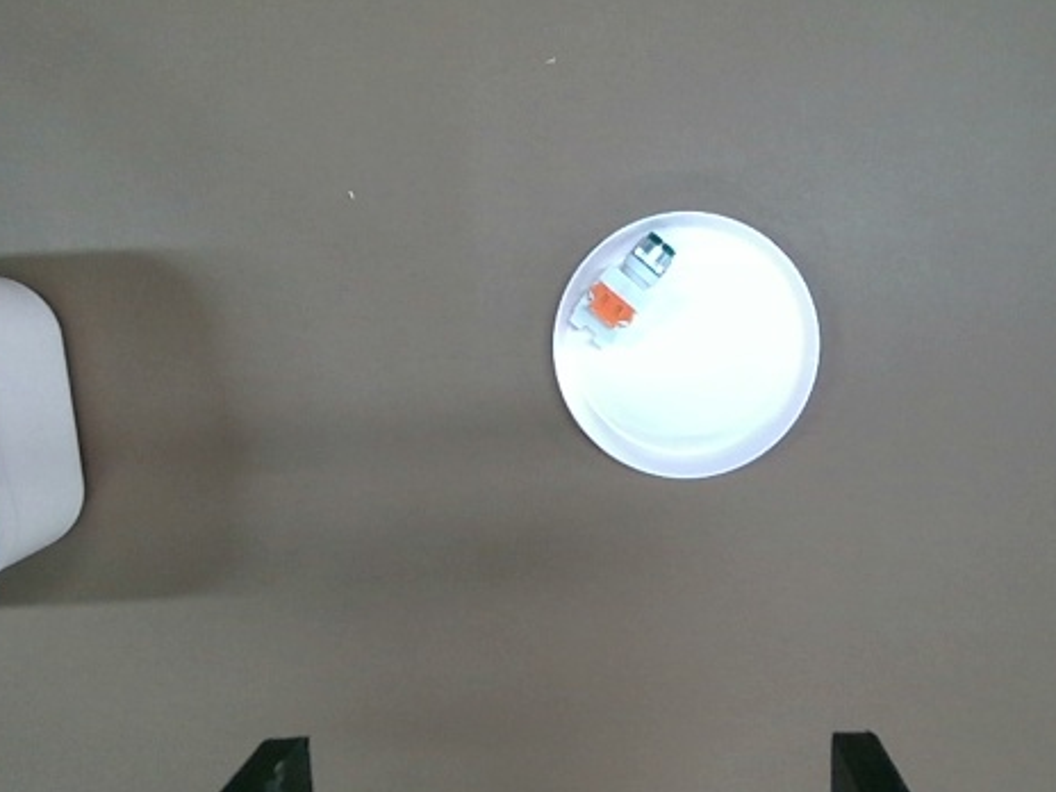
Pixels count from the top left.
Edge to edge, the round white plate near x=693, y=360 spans 18.4 centimeters.
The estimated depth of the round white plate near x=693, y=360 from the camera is 62.4 centimeters.
